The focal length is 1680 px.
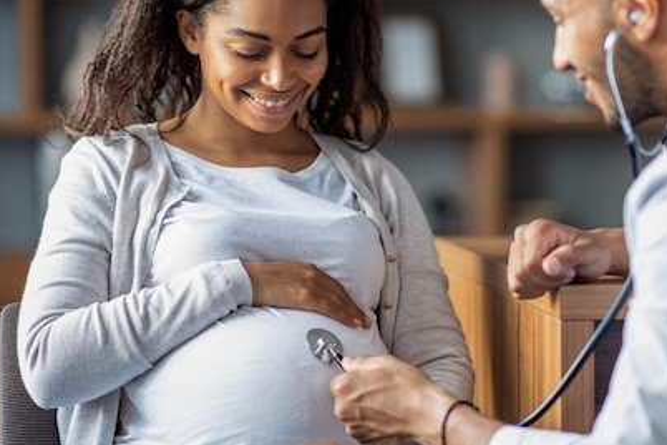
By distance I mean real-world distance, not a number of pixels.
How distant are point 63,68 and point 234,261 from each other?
11.5 ft

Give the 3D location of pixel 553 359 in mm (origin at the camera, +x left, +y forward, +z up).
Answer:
(-249, 1900, -155)

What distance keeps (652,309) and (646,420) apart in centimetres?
9

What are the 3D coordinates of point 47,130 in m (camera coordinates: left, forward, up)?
(0.86, 5.03, 0.28)

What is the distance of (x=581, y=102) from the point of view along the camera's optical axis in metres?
5.39

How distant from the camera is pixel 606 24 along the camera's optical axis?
1530 millimetres

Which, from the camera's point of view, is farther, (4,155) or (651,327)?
(4,155)

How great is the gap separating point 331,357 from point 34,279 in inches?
14.5

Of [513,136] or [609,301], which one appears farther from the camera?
[513,136]

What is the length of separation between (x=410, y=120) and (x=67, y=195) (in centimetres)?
325

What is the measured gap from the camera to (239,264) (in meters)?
2.00

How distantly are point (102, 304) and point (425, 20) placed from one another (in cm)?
359

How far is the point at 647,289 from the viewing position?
1.39 meters

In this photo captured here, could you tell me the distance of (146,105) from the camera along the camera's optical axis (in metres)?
2.27

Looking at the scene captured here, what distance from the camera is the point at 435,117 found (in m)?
5.26

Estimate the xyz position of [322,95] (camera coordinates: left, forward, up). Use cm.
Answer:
(1, 233, 18)

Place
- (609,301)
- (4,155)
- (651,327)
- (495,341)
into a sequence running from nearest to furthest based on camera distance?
(651,327), (609,301), (495,341), (4,155)

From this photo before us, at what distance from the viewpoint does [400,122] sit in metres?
5.24

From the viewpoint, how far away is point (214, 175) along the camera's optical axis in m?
2.15

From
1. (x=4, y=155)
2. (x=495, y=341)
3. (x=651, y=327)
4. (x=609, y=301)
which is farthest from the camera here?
(x=4, y=155)

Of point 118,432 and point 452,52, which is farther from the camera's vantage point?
point 452,52

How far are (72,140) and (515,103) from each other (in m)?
3.38

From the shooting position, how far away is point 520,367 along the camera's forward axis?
2.07 m
